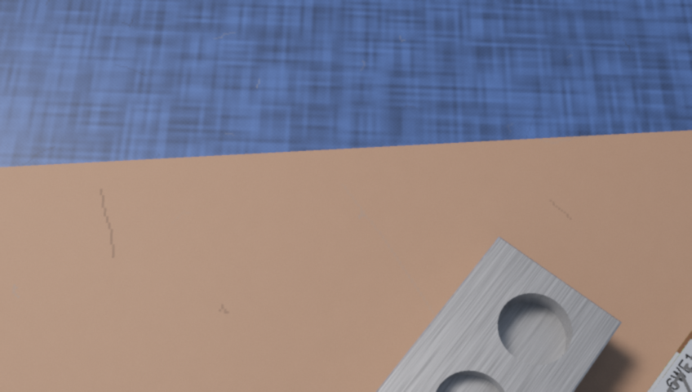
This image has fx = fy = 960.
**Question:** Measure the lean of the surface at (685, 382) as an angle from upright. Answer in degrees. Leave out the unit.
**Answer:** 90

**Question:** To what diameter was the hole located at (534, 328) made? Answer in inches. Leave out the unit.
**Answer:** 0.8

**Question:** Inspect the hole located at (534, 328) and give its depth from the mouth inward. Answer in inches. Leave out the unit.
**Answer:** 0.3

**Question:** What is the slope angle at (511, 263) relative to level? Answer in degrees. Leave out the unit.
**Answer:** 0

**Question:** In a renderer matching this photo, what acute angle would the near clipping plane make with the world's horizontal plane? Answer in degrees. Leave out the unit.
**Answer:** 26

